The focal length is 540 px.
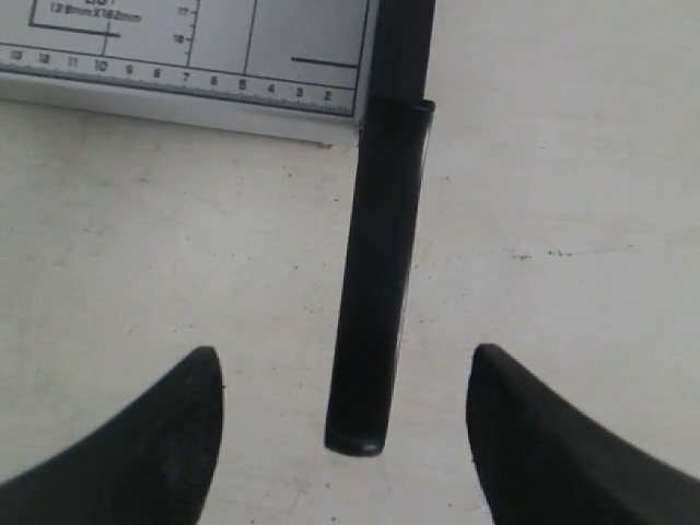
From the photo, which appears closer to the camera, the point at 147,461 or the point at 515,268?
the point at 147,461

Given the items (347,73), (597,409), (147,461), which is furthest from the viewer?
(597,409)

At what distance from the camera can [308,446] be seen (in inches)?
8.49

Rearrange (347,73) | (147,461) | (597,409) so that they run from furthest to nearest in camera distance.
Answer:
1. (597,409)
2. (347,73)
3. (147,461)

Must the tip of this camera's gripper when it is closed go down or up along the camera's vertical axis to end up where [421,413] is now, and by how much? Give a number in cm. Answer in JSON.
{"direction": "down", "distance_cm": 3.8}

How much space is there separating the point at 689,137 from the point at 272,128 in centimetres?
17.4

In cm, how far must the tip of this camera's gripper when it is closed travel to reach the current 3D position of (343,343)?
2.3

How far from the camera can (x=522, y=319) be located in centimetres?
22.1

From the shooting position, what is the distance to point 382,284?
0.14 metres

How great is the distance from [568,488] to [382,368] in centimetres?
7.2

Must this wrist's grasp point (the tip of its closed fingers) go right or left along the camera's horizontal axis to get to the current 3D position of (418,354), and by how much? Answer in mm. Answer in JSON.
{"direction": "right", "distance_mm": 29}

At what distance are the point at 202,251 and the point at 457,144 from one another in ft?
0.38

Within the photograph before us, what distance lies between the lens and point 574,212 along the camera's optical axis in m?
0.23

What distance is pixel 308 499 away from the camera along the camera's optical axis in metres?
0.21

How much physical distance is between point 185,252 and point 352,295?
4.28 inches

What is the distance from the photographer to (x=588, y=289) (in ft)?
0.73

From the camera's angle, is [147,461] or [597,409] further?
[597,409]

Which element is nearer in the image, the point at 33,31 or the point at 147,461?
the point at 147,461

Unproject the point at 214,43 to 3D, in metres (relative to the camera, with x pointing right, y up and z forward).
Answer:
(-0.048, 0.070, 0.194)

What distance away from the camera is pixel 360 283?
14.0 cm

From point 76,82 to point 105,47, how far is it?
0.053 ft

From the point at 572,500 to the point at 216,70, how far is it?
0.563 ft

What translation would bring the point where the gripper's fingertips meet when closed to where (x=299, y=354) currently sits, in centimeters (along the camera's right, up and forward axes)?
(-1.9, -1.5, 9.9)

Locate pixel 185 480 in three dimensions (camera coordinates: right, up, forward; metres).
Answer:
(-0.028, -0.042, 0.094)

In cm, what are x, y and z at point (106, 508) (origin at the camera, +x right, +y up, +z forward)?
(-2.8, -3.1, 6.3)

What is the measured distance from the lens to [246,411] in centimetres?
21.7

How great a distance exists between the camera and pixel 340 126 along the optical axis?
0.20 meters
